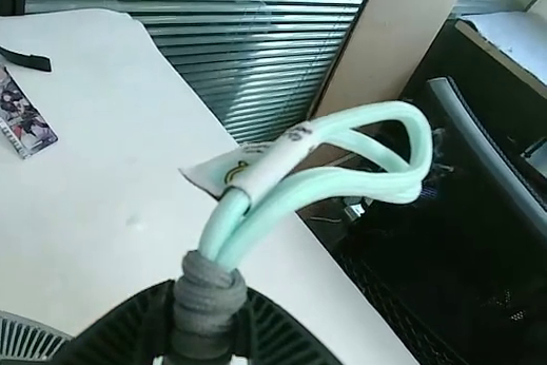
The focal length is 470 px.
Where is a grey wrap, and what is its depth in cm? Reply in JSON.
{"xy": [211, 293], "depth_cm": 12.3}
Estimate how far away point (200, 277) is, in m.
0.123
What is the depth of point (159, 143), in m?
0.581
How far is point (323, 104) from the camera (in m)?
1.144
